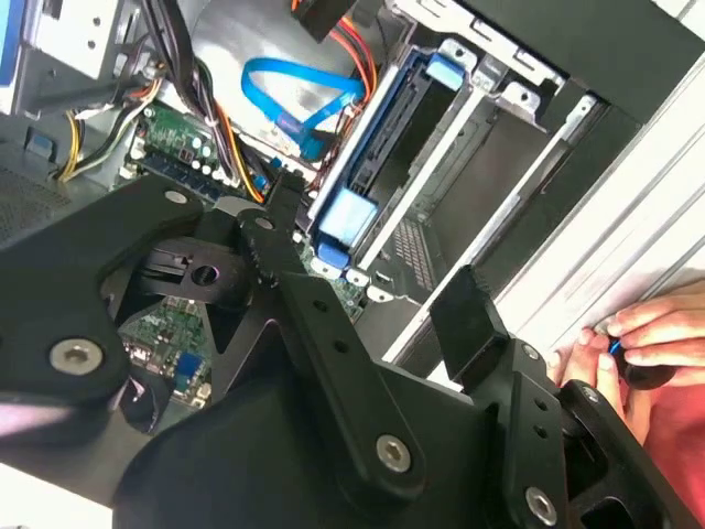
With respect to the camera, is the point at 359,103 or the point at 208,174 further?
the point at 208,174

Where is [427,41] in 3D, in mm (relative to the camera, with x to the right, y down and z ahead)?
(34, -98, 194)

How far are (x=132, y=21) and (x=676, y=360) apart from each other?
0.484m

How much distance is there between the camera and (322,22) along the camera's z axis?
0.547 ft

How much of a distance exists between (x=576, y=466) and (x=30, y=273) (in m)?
0.120

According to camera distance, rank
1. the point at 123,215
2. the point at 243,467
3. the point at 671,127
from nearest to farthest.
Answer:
the point at 243,467 → the point at 123,215 → the point at 671,127

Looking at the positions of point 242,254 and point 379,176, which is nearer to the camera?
point 242,254

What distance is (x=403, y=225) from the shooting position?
0.357m

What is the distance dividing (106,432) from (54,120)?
0.392 meters

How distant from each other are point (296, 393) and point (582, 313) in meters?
0.437

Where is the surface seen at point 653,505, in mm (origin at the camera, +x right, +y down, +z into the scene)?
(61, 49, 88)

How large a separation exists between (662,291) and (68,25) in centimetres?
50.1

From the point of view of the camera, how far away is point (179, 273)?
4.03 inches

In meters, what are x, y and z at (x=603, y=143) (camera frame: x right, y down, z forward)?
(0.110, -0.051, 0.189)

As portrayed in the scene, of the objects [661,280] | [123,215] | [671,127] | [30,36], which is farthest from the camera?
[661,280]

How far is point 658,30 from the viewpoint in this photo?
0.558ft

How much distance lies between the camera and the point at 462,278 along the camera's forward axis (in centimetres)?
14.7

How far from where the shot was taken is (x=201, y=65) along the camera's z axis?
0.280m

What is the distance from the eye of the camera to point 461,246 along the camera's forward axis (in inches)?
11.17

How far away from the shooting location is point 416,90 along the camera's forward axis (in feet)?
0.668

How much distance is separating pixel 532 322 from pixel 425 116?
309mm

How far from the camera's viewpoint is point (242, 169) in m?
0.312

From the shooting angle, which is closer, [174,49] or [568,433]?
[568,433]
